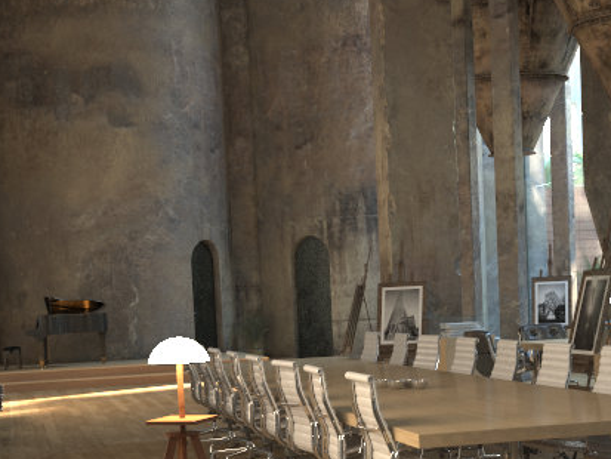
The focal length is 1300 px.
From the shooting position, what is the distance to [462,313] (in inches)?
782

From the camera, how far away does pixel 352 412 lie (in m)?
7.21

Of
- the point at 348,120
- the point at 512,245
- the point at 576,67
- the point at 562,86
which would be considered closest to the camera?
the point at 512,245

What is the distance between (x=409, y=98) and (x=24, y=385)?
8.21m

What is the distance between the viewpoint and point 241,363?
520 inches

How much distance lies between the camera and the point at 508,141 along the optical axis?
19268 millimetres

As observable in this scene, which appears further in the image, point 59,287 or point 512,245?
point 59,287

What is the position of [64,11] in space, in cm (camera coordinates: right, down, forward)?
(-458, -409, 2535)

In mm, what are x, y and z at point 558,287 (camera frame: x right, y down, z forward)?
(4422, 1033, 22882)

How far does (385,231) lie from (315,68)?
299 inches

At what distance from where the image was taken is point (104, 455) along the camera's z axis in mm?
12183

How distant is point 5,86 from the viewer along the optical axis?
2577cm

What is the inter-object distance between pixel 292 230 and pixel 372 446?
20.2 m

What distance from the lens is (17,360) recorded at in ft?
84.0

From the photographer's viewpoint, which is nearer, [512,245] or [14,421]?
[14,421]

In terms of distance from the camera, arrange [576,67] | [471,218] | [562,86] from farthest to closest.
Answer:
[576,67]
[562,86]
[471,218]

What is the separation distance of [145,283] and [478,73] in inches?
300

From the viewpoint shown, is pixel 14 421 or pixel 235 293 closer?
pixel 14 421

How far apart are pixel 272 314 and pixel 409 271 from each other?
8.04 m

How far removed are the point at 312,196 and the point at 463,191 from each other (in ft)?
20.1

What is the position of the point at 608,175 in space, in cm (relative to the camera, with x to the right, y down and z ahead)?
(468, -81, 2044)

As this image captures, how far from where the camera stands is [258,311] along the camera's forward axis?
90.9 feet

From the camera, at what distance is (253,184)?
2785 centimetres
